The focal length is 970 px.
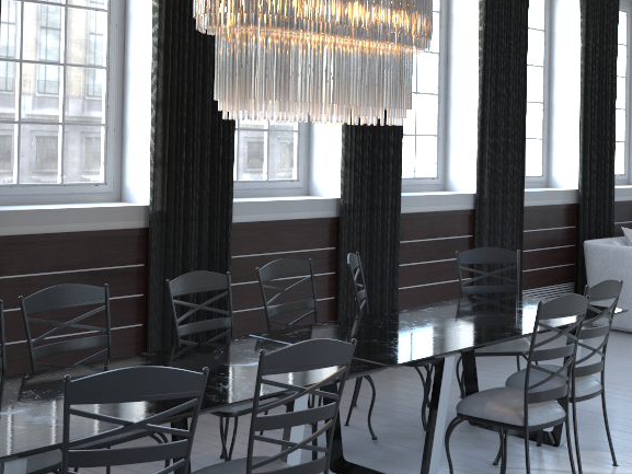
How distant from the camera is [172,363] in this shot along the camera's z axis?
403cm

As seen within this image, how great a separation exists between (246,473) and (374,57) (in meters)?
1.91

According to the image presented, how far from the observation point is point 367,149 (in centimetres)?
690

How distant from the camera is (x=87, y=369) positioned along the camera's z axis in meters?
3.93

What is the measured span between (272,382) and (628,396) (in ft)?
12.5

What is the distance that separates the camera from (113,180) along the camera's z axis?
601cm

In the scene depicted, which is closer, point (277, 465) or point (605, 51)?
point (277, 465)

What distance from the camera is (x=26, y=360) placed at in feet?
17.7

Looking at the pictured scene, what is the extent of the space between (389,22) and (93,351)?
8.58ft

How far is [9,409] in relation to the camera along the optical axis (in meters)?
3.36

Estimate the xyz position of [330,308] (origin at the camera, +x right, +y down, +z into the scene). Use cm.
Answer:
(10, 49, 686)

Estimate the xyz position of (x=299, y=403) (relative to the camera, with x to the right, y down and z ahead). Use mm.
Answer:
(-56, 615, 3724)

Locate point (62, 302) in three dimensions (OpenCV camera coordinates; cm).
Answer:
(-109, 28, 439)

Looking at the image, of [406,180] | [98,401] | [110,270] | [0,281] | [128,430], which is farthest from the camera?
[406,180]

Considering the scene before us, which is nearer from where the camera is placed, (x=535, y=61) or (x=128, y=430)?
(x=128, y=430)

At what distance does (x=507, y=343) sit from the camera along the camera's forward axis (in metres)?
5.75

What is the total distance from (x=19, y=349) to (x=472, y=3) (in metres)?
4.50

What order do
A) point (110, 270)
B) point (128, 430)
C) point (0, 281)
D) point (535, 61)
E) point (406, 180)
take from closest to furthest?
point (128, 430), point (0, 281), point (110, 270), point (406, 180), point (535, 61)

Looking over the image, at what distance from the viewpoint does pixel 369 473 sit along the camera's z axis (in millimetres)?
4713

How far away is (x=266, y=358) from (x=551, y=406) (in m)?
1.76

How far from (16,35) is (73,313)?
1.59m

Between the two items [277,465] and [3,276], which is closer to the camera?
[277,465]

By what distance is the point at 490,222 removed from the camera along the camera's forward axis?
793 centimetres
